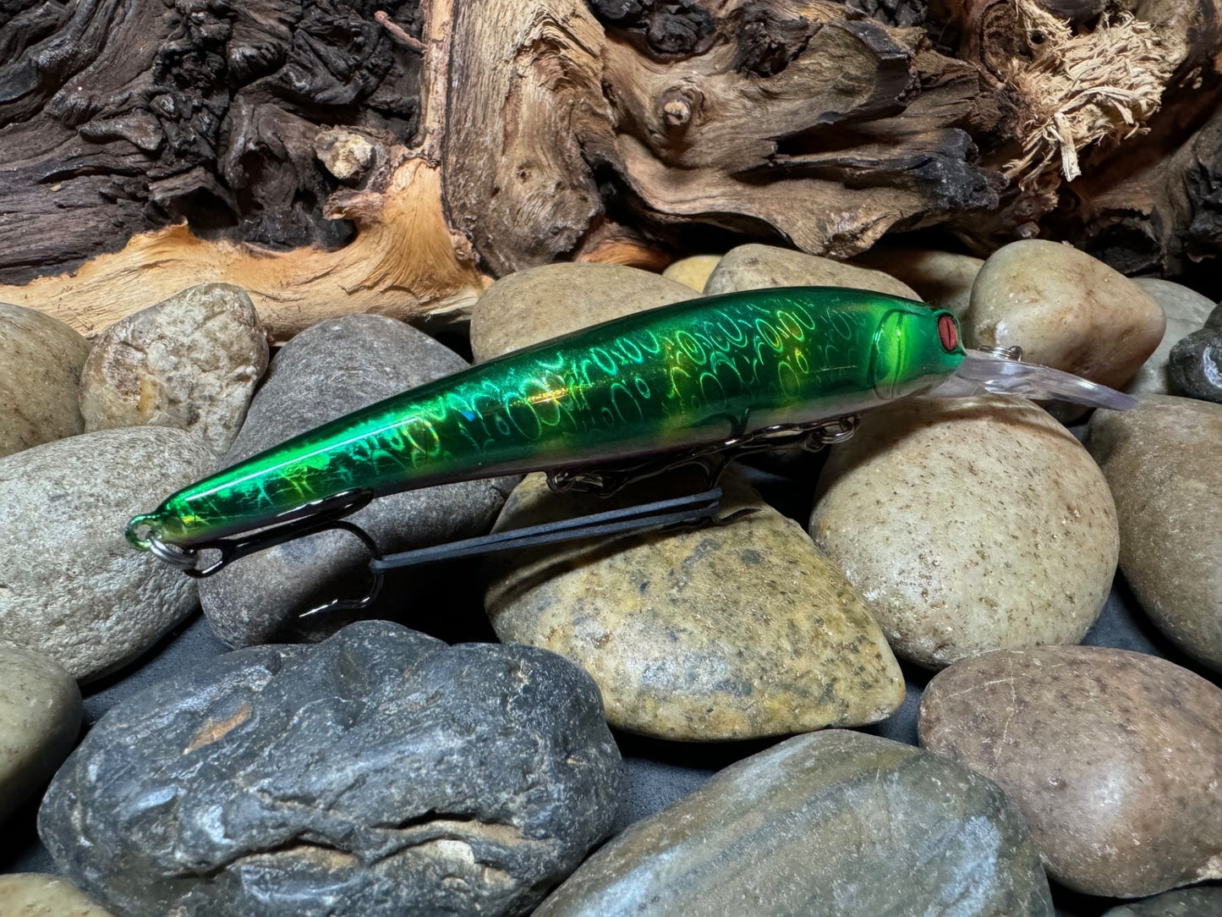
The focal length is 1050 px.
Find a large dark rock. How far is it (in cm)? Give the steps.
Location: (392, 521)
Edge pixels: (268, 641), (400, 323)
Apparent size = sqrt((400 - 268)^2 + (641 - 323)^2) = 344 px
Actual size ≈ 5.1 cm
Distance = focal length * actual size / apparent size = 1050 * 5.1 / 344 = 15.6 cm
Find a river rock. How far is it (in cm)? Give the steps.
Location: (699, 621)
Edge pixels: (501, 566), (901, 680)
Apparent size = sqrt((901 - 501)^2 + (680 - 566)^2) = 416 px
Actual size ≈ 5.5 cm
Distance = focal length * actual size / apparent size = 1050 * 5.5 / 416 = 13.9 cm
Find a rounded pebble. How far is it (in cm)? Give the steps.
Location: (969, 527)
Edge pixels: (820, 478), (1111, 573)
Apparent size = sqrt((1111 - 820)^2 + (573 - 478)^2) = 306 px
Actual size ≈ 4.5 cm
Distance = focal length * actual size / apparent size = 1050 * 4.5 / 306 = 15.4 cm
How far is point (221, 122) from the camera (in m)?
0.180
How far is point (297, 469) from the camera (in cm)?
12.3
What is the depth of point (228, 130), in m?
0.180
